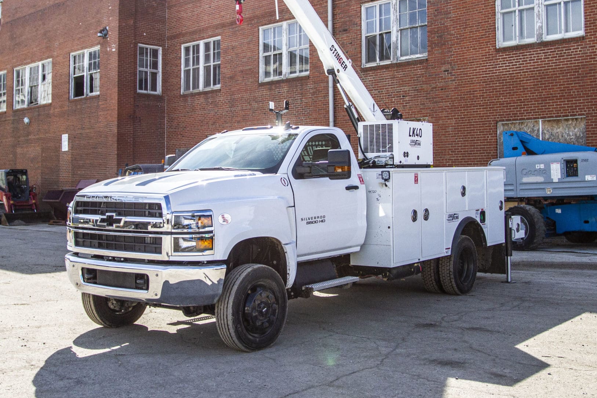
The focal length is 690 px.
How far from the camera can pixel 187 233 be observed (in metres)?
6.01

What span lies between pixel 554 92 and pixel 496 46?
1.93 meters

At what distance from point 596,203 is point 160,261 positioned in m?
11.1

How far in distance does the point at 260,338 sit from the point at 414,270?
2.84 metres

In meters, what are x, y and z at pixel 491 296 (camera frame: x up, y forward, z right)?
(-1.31, 9.42, 2.61)

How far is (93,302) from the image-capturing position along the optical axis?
284 inches

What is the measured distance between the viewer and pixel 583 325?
7576 mm

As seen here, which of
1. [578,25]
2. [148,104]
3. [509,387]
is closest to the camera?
[509,387]

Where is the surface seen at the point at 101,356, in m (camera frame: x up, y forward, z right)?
(-1.44, 6.44, -1.81)

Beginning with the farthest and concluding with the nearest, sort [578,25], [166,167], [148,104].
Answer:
[148,104] > [578,25] > [166,167]

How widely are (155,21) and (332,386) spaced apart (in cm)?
2352

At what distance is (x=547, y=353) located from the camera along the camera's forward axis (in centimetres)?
643

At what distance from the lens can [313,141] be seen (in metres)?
7.72

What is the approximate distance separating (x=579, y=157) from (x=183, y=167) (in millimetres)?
9521

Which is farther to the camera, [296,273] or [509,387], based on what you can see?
[296,273]

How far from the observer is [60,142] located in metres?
28.9

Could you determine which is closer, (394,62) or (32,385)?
(32,385)

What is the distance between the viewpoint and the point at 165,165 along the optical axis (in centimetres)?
913

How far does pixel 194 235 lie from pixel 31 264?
27.3 ft

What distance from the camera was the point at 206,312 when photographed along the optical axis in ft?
21.8

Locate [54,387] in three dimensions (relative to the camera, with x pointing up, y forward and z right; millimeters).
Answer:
(-1465, 5495, -1906)

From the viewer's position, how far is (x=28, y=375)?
583 centimetres

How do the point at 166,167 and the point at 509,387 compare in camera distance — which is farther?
the point at 166,167
